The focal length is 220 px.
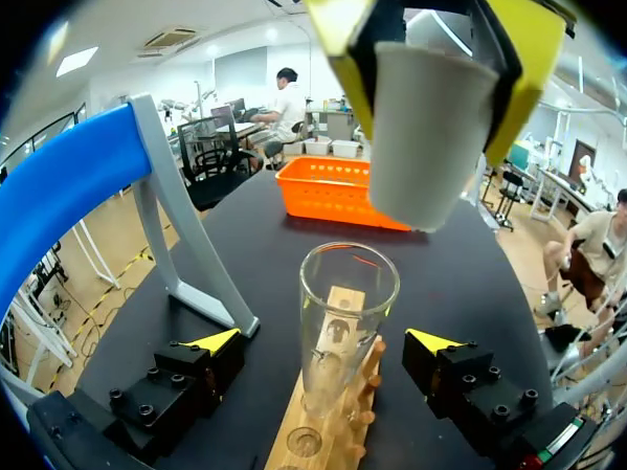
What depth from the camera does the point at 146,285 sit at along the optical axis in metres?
0.294

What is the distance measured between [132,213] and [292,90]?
249.0 cm

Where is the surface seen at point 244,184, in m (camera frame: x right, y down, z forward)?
(-0.196, -0.144, 0.600)

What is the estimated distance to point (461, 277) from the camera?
0.308 meters

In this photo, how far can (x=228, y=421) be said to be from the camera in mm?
152

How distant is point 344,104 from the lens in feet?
11.298

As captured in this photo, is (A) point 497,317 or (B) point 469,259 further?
(B) point 469,259

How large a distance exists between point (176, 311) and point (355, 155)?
3474 mm

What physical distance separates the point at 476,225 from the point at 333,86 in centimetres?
482.3

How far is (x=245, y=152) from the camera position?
1.503 metres

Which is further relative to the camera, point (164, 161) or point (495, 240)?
point (495, 240)

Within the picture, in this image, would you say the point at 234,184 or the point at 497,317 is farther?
the point at 234,184

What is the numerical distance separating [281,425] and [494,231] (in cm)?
241.9

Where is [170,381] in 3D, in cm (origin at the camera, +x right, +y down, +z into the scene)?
(-5.1, 5.0, 5.3)

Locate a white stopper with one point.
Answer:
(428, 136)

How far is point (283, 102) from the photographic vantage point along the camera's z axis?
2039 mm

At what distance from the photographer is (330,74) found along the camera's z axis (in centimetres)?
390.8

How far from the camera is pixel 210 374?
0.070m

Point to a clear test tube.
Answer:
(348, 315)
